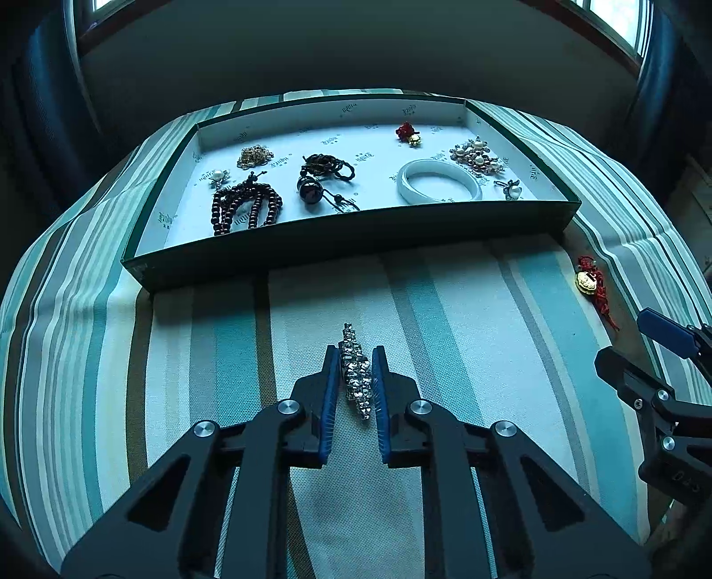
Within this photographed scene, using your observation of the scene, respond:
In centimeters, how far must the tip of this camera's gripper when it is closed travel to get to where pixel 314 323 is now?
2.9

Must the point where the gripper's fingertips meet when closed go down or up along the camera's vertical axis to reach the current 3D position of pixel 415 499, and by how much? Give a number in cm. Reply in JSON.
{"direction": "down", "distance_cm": 5.8}

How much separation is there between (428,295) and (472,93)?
68.8 cm

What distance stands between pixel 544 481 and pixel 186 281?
192 mm

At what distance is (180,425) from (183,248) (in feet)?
0.305

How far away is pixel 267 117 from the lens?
24.9 centimetres

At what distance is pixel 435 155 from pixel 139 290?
280 millimetres

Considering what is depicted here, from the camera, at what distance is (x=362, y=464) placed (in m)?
0.103

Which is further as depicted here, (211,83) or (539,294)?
(211,83)

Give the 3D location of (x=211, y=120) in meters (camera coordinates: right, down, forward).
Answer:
(-0.164, -0.190, 0.234)

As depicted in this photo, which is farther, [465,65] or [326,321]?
[465,65]

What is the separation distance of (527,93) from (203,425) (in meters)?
0.924

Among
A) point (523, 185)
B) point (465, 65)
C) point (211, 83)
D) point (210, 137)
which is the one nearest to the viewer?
point (523, 185)

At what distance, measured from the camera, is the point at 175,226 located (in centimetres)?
18.1

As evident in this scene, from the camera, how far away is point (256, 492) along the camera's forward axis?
0.045 meters

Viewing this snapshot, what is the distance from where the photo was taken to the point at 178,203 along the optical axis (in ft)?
0.645

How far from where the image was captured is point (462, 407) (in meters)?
0.117

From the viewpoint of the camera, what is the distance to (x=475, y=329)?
139 millimetres

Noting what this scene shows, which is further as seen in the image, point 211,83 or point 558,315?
point 211,83

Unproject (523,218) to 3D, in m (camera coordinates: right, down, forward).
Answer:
(0.117, -0.050, 0.161)

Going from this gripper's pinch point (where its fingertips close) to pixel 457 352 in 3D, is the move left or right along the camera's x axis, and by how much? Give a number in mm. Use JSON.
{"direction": "right", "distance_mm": 53}

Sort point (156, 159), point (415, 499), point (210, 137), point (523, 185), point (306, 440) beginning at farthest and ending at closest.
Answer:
point (156, 159) > point (210, 137) > point (523, 185) > point (415, 499) > point (306, 440)

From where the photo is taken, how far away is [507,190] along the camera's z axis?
0.195 metres

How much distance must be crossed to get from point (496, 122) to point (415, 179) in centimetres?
14.4

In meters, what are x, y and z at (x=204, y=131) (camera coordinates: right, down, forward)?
(-0.174, -0.180, 0.239)

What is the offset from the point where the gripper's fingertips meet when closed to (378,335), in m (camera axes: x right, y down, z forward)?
(0.011, -0.011, 0.007)

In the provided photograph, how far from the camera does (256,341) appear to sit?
0.442 ft
